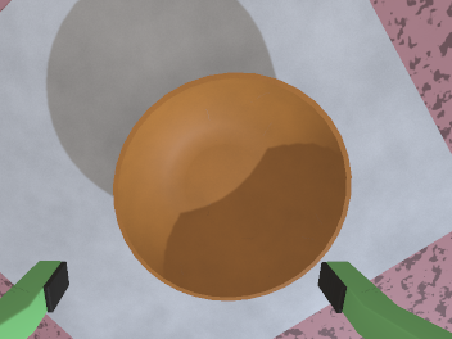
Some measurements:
How much more forward travel do the fingers need to be level with the bowl located at x=231, y=186 (mm)? Answer in JSON.

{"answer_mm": 119}

Are my fingertips within 72 millimeters of the surface at x=16, y=122? Answer in JSON.

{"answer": false}

Distance and direction, both horizontal and vertical, from the gripper's aim to the surface at x=89, y=294 (mm)? Answer in JSON. Count right and up as positive.

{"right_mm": -83, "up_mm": -95}

Robot self-check: advance 300 millimeters in gripper direction; still short of the surface at x=89, y=294? Answer in JSON.

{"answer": false}

how much do we shift the wrist sideways to center the fingers on the bowl located at x=231, y=186
I need it in mm. Answer in JSON. Count right as positive.

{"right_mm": 30}

